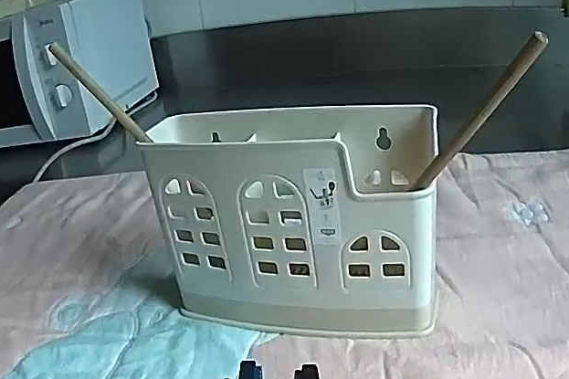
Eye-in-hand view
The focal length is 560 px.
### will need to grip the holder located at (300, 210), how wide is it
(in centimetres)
Just about 18.9 centimetres.

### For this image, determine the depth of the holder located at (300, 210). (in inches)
Somewhere near 13.6 inches.

